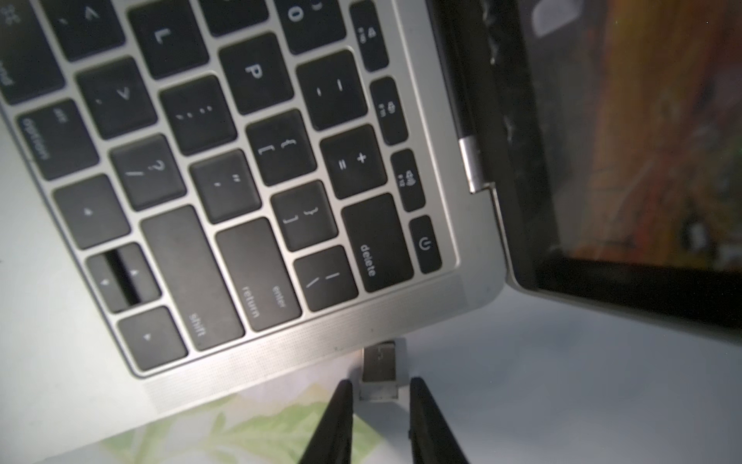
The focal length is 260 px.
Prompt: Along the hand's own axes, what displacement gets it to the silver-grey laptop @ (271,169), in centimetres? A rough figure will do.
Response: Go 3 cm to the left, 7 cm up and 1 cm forward.

